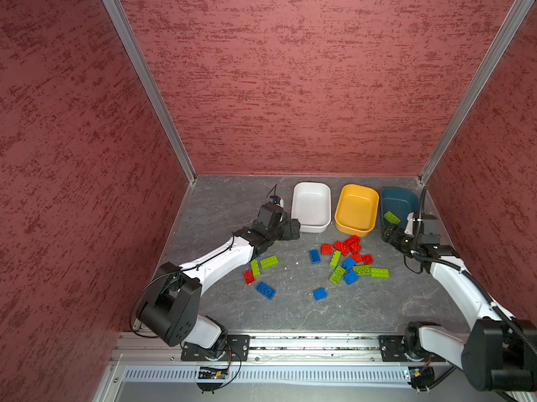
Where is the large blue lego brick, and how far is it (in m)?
(266, 291), 0.859 m
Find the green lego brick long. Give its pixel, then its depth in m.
(266, 263), 0.923 m
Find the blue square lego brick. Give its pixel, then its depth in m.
(320, 293), 0.870 m
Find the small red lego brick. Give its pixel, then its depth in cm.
(248, 276), 89.1 cm
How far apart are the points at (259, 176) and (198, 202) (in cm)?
31.6
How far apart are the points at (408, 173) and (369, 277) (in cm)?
64.0
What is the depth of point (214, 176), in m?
1.245
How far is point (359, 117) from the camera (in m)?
1.006
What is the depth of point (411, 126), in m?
1.050
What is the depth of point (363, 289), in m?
0.881
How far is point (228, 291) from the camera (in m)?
0.868
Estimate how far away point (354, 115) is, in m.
0.999
